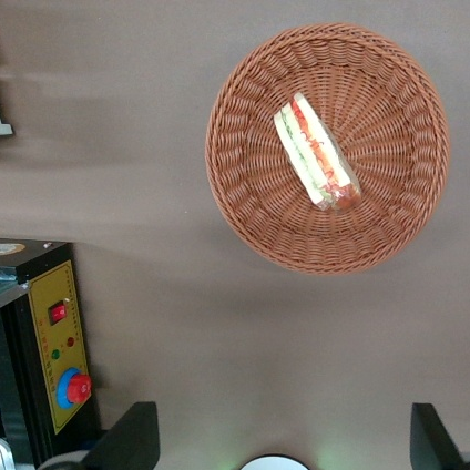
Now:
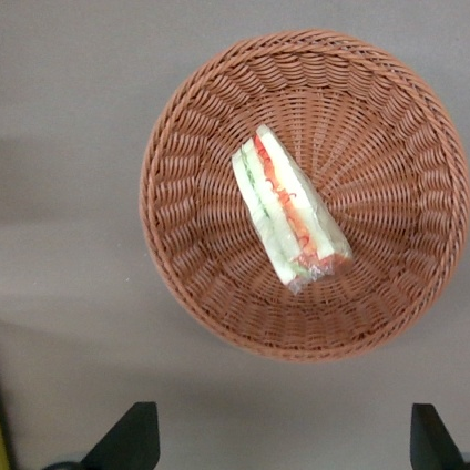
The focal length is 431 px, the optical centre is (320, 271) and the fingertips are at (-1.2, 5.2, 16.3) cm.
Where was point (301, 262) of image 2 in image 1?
[328, 188]
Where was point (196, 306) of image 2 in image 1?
[243, 229]
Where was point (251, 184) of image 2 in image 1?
[289, 136]
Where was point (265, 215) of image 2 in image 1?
[300, 157]
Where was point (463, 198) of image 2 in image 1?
[444, 152]
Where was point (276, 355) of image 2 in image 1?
[301, 268]
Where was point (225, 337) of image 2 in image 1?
[264, 253]
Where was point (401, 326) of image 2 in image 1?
[396, 248]
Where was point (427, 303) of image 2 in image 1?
[415, 231]
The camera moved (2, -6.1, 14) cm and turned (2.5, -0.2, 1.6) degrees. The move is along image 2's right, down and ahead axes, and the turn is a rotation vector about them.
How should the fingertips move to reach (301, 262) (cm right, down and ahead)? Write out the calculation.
Same point in image 1: (328, 188)
Lens distortion: small
Corrected for the turn = (328, 188) rotated by (-2.5, 0.2, -1.6) degrees = (327, 207)
Shift in y = 207 - 262 = -55 px
Pixels from centre = 207 - 271 = -64 px
Depth = (focal length * move down - pixels from centre * move ahead) / shift = (431 * (-6.1) - (-64) * 14) / (-55) = (-2629.1 - (-896)) / (-55) = -1733.1 / (-55) = 31.5 cm
Right of the camera = (x - centre x) * depth / focal length = (301 - 320) * 31.5 / 431 = -1.4 cm
Down from the camera = (y - centre y) * depth / focal length = (262 - 271) * 31.5 / 431 = -0.7 cm
Offset = (right, down, depth) - fingertips = (-1.4, -0.7, 31.5) - (-1.2, 5.2, 16.3) = (-0.2, -5.9, 15.2) cm
Between the fingers? no
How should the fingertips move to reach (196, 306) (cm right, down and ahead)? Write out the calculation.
Same point in image 1: (243, 229)
Lens distortion: small
Corrected for the turn = (243, 229) rotated by (-2.5, 0.2, -1.6) degrees = (244, 250)
Shift in y = 250 - 306 = -56 px
Pixels from centre = 250 - 271 = -21 px
Depth = (focal length * move down - pixels from centre * move ahead) / shift = (431 * (-6.1) - (-21) * 14) / (-56) = (-2629.1 - (-294)) / (-56) = -2335.1 / (-56) = 41.7 cm
Right of the camera = (x - centre x) * depth / focal length = (196 - 320) * 41.7 / 431 = -12.0 cm
Down from the camera = (y - centre y) * depth / focal length = (306 - 271) * 41.7 / 431 = 3.4 cm
Offset = (right, down, depth) - fingertips = (-12.0, 3.4, 41.7) - (-1.2, 5.2, 16.3) = (-10.8, -1.8, 25.4) cm
Between the fingers? no
